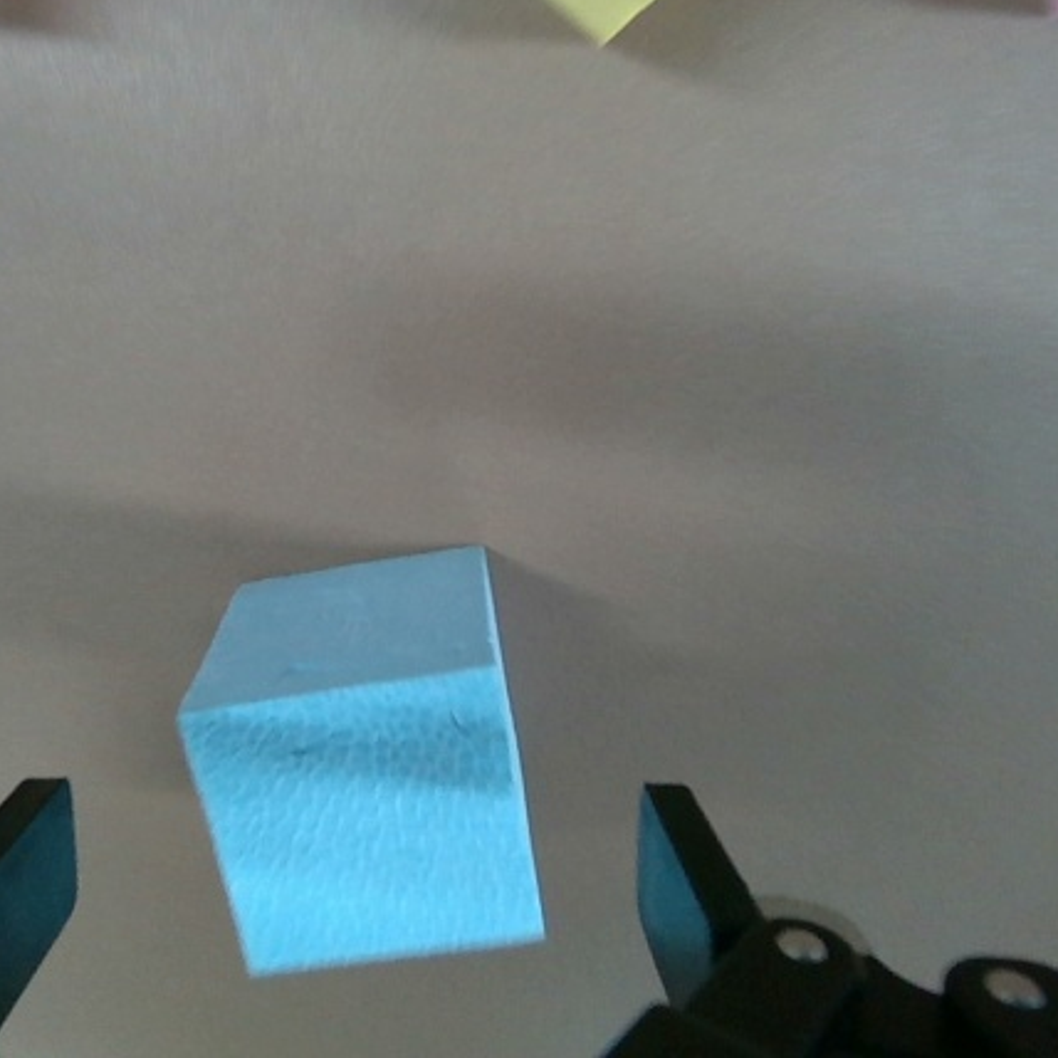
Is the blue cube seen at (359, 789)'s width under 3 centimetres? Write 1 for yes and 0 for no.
0

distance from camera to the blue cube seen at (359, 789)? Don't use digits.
eighteen centimetres

